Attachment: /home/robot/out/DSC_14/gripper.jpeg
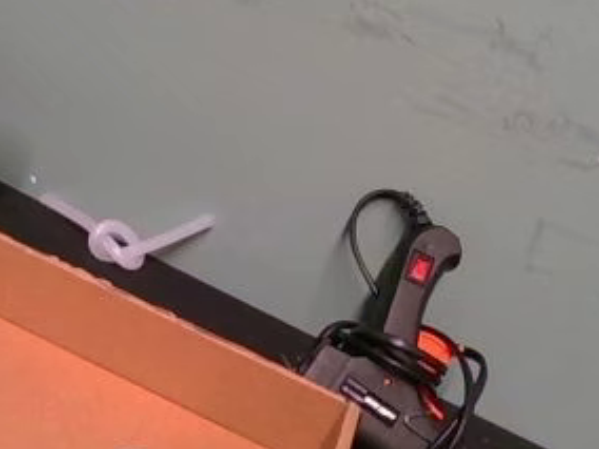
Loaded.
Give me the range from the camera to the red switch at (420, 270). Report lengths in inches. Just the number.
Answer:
14.8
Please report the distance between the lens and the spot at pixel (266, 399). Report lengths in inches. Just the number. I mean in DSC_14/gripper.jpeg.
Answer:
13.7
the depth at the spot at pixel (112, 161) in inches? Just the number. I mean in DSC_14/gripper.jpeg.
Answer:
17.6
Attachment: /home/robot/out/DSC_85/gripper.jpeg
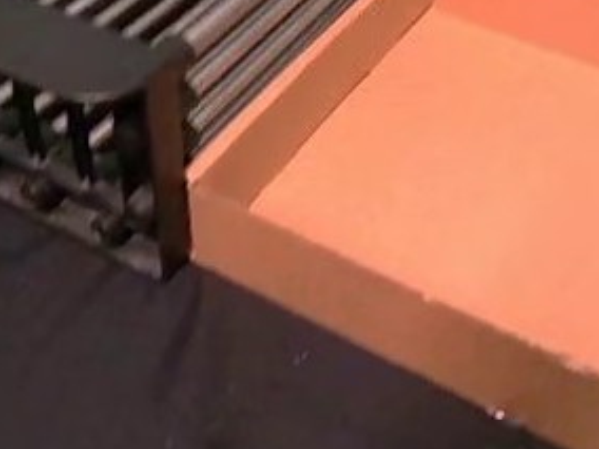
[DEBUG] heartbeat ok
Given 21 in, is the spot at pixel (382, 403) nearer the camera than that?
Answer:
Yes.
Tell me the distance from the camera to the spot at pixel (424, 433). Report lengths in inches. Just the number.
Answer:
9.7
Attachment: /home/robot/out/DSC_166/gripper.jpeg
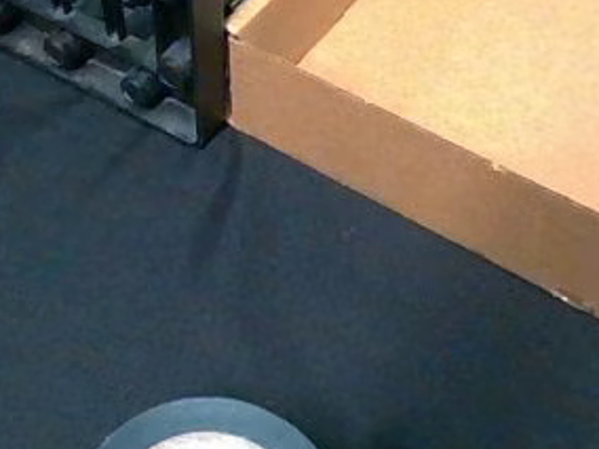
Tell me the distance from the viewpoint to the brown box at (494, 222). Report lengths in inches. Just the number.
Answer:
8.9
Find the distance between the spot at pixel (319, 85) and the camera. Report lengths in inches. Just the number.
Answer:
9.0
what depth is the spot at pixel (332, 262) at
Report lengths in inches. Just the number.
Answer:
9.3
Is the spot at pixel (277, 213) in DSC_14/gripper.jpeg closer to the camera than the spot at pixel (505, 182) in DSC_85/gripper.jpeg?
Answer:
No.
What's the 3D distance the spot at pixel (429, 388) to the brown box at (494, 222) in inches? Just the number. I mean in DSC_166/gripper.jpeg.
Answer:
1.9
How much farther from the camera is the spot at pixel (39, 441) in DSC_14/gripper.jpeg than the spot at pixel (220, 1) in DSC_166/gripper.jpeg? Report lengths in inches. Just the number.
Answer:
3.5
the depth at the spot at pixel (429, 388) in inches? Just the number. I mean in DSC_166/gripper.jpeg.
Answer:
8.4
